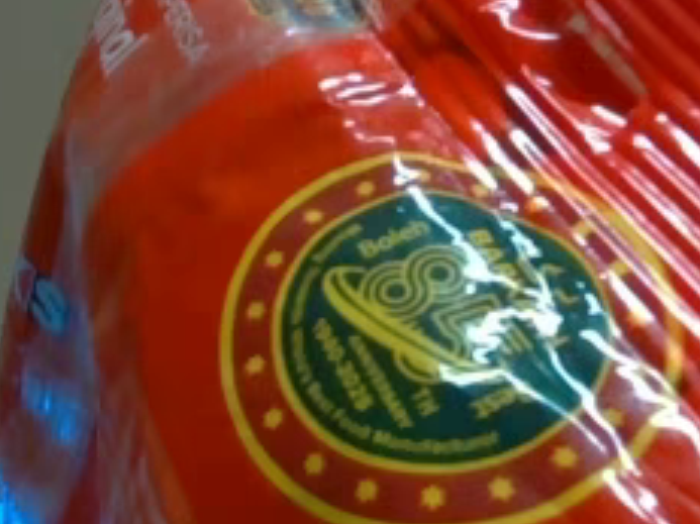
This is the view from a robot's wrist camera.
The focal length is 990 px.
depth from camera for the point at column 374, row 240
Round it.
7 centimeters
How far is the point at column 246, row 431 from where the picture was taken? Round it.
6 centimeters
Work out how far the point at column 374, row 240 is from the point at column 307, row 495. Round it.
2 centimeters
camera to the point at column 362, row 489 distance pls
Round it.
6 centimeters
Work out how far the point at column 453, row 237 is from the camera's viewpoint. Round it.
7 centimeters
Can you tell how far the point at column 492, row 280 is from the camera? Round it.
7 centimeters
